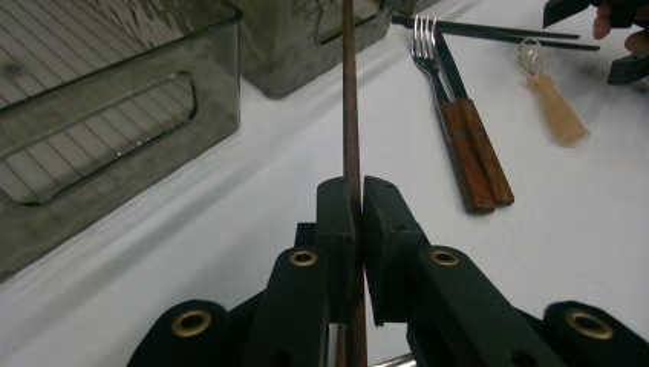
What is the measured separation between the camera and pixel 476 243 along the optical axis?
0.648 ft

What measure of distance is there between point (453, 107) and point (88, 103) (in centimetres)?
23.0

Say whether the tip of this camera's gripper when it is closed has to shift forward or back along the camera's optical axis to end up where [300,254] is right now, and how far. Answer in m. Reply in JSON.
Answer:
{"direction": "back", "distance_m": 0.039}

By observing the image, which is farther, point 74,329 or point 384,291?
point 74,329

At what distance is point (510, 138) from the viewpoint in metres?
0.261

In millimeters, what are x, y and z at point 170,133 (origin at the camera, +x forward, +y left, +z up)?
(167, 77, 25)

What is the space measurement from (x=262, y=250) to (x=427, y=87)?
0.197m

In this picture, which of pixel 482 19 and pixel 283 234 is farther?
pixel 482 19

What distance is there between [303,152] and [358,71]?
0.336ft

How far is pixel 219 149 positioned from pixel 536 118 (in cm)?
26.1

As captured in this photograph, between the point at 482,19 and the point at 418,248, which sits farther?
the point at 482,19

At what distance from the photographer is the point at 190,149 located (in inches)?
7.35

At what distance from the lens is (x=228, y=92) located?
0.599 ft

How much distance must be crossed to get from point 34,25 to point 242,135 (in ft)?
0.571

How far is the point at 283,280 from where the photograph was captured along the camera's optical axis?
0.065m

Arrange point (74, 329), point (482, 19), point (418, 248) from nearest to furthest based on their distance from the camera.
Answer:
point (418, 248), point (74, 329), point (482, 19)

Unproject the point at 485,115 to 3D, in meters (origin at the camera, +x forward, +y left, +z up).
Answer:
(0.271, -0.134, 0.055)

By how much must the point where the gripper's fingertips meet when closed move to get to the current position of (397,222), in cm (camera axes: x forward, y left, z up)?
(-3.2, -0.7, -0.3)

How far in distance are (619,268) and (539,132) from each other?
11.6cm

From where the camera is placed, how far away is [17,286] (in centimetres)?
14.2

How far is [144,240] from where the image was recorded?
16.3 centimetres

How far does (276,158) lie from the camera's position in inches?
8.14

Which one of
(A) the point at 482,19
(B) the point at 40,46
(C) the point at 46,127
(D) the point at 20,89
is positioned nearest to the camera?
(C) the point at 46,127

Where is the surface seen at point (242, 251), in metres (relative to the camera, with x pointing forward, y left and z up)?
(0.169, 0.041, -0.035)

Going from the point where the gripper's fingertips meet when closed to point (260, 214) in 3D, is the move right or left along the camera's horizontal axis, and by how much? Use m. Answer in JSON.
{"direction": "left", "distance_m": 0.045}

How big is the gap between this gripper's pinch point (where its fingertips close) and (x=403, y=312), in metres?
0.043

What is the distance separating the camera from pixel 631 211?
237mm
